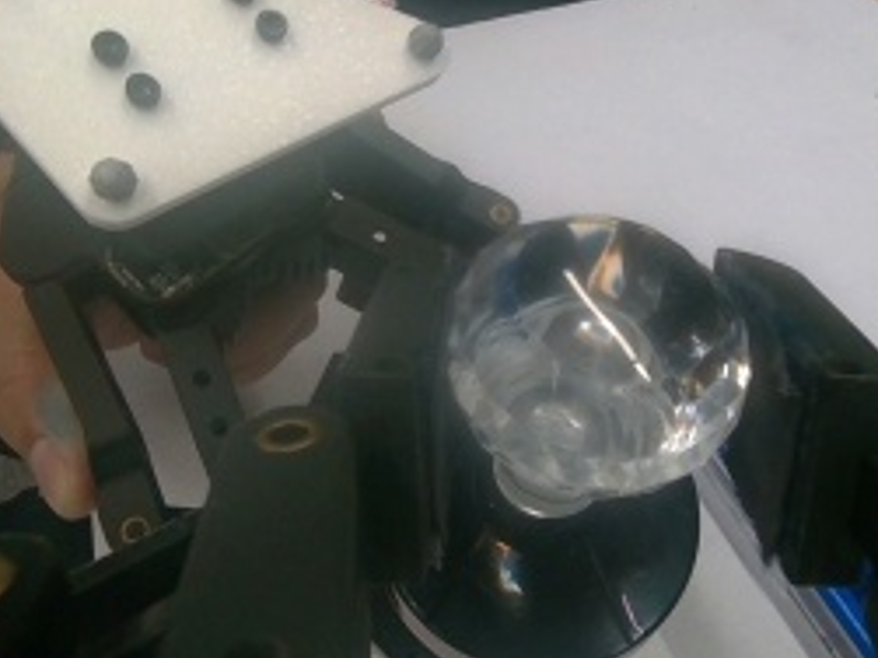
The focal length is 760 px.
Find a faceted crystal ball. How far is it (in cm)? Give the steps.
Pixel: (599, 365)
Opposite edges: (457, 393), (737, 317)
Size in pixels = √((737 − 457)² + (393 − 317)²) = 290 px
Physical size ≈ 3.2 cm
Distance = focal length × physical size ÷ size in pixels = 760 × 3.2 ÷ 290 = 8.4 cm
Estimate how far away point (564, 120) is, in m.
0.399
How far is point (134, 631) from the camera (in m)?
0.062
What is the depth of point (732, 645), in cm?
21.7
